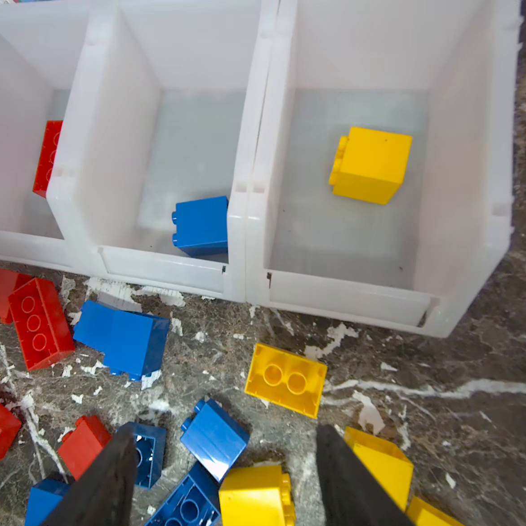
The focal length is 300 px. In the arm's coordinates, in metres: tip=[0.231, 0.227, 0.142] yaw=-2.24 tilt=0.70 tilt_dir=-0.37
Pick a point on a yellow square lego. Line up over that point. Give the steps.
Yellow square lego: pixel (386, 461)
Spot straight below the gripper: (261, 384)
Offset right in the image ~ 0.072 m
Offset up in the image ~ -0.036 m
Image right, in the arm's axes = (cos(yaw), sin(yaw)) = (cos(-2.24), sin(-2.24)) = (-0.620, -0.784)
Image up, in the arm's axes = (-sin(yaw), cos(yaw)) = (0.784, -0.620)
Move = offset right * image right + offset up * image up = 0.072 * (-0.620, -0.784) + (-0.036) * (0.784, -0.620) = (-0.073, -0.034) m
Goal = tip + move = (0.231, 0.227) + (-0.073, -0.034) = (0.158, 0.193) m
Distance to move = sqrt((-0.073)**2 + (-0.034)**2) = 0.081 m
Lined up to begin with (within 0.02 m)? 0.081 >= 0.02, so no
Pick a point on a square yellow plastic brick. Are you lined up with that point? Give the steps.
Square yellow plastic brick: pixel (257, 508)
Spot straight below the gripper: (261, 384)
Offset right in the image ~ -0.003 m
Offset up in the image ~ -0.066 m
Image right, in the arm's axes = (cos(yaw), sin(yaw)) = (cos(-2.24), sin(-2.24)) = (-0.620, -0.784)
Image up, in the arm's axes = (-sin(yaw), cos(yaw)) = (0.784, -0.620)
Move = offset right * image right + offset up * image up = -0.003 * (-0.620, -0.784) + (-0.066) * (0.784, -0.620) = (-0.050, 0.043) m
Goal = tip + move = (0.231, 0.227) + (-0.050, 0.043) = (0.181, 0.270) m
Distance to move = sqrt((-0.050)**2 + 0.043**2) = 0.066 m
Lined up (within 0.02 m)? 0.066 >= 0.02, so no
